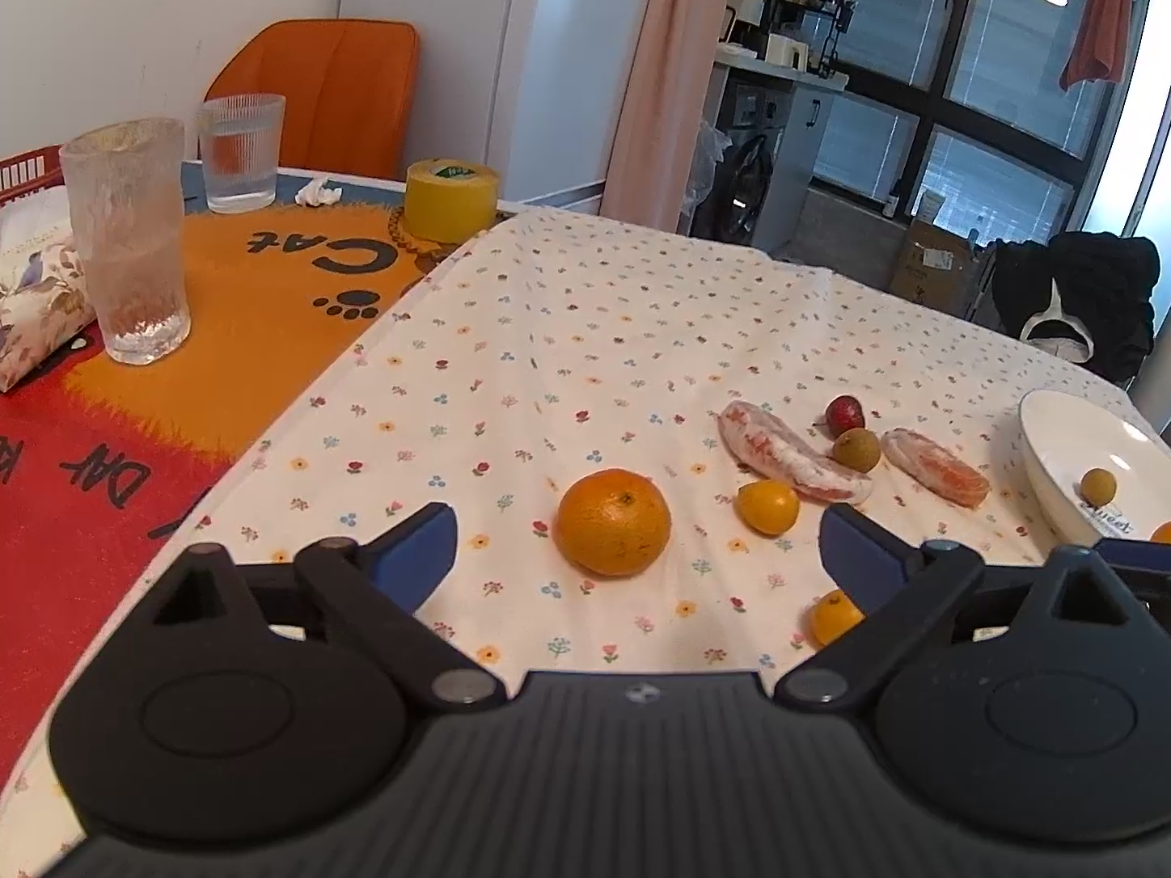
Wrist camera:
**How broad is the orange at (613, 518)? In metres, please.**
Somewhere near 0.043 m.

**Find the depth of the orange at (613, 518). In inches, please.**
8.3 in from the camera.

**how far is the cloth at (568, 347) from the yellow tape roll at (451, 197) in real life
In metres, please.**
That's roughly 0.183 m.

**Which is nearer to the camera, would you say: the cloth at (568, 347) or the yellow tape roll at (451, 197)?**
It's the cloth.

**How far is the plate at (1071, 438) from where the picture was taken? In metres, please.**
0.371 m, roughly.

